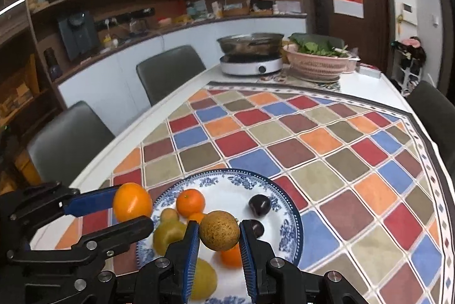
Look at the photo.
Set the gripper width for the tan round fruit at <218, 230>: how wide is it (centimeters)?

2.4 centimeters.

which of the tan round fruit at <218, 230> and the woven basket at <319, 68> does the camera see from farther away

The woven basket.

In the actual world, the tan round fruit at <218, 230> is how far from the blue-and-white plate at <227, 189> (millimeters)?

183 millimeters.

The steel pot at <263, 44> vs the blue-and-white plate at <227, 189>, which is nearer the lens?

The blue-and-white plate.

